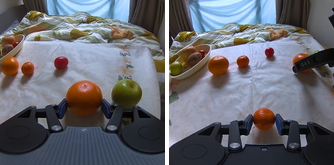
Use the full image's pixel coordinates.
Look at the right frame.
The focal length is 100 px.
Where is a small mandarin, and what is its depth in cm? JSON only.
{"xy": [264, 119], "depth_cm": 13.3}
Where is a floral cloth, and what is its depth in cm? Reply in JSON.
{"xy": [250, 87], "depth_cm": 22.5}
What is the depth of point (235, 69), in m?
0.26
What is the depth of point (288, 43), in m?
0.36
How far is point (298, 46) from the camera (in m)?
0.34
